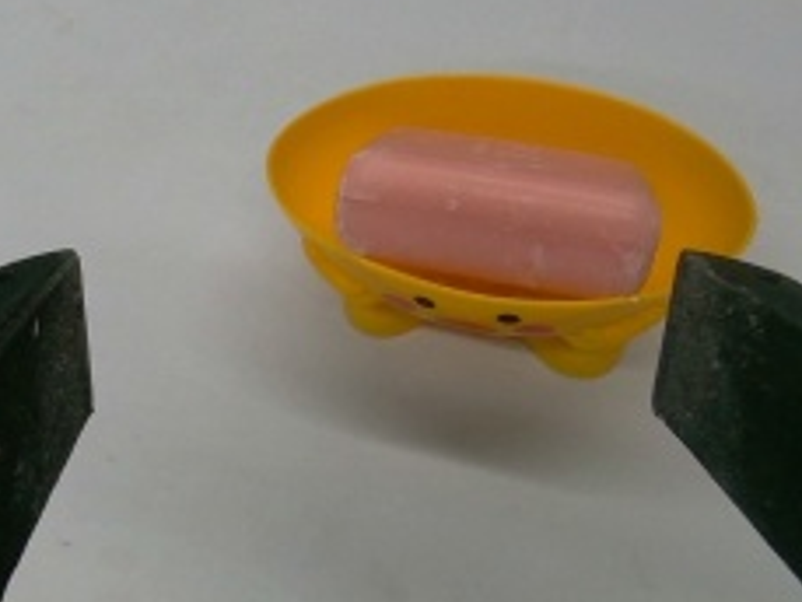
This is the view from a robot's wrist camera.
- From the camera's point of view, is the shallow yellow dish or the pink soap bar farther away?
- The shallow yellow dish.
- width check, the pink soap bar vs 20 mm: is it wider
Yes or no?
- Yes.
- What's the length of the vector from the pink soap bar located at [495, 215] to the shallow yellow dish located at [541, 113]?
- 59 mm.
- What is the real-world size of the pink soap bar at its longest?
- 75 mm.
